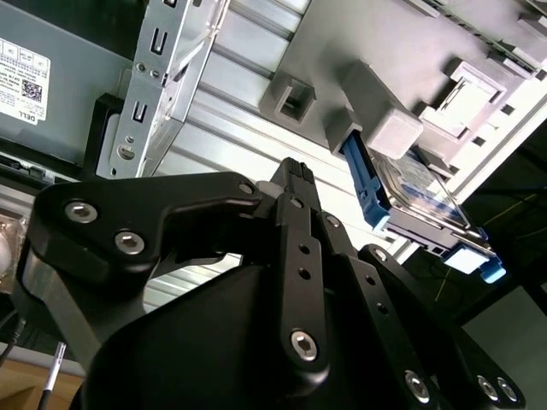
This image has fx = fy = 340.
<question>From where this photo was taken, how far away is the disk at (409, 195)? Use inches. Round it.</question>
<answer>Around 10 inches</answer>
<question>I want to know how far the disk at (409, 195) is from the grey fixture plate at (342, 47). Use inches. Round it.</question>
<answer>Around 6 inches</answer>
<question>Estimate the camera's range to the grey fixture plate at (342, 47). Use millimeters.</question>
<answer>Around 312 millimeters</answer>
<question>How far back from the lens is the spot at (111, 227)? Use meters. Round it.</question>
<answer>Around 0.07 meters</answer>
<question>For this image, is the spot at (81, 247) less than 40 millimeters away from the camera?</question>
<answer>Nope</answer>
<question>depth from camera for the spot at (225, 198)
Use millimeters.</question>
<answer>Around 104 millimeters</answer>
